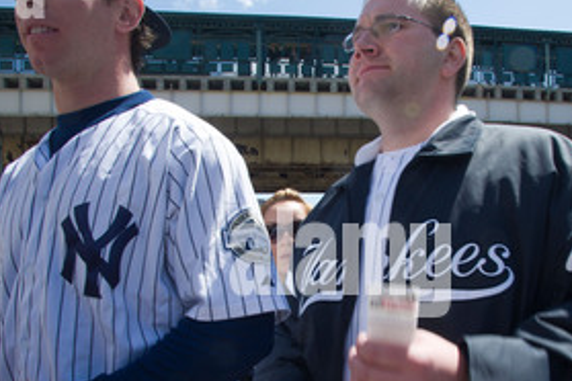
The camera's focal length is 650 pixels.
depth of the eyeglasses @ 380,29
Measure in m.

The eyeglasses @ 380,29 sits about 1.085 m away.

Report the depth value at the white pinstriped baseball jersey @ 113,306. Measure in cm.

The depth is 95.1 cm.

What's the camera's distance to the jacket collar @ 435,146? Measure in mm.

Maybe 968 mm.

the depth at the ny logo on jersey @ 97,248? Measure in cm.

Depth: 95.9 cm.

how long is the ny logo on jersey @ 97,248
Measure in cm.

My estimate is 13.8 cm.

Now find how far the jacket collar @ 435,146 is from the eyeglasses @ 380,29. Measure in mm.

It comes to 259 mm.

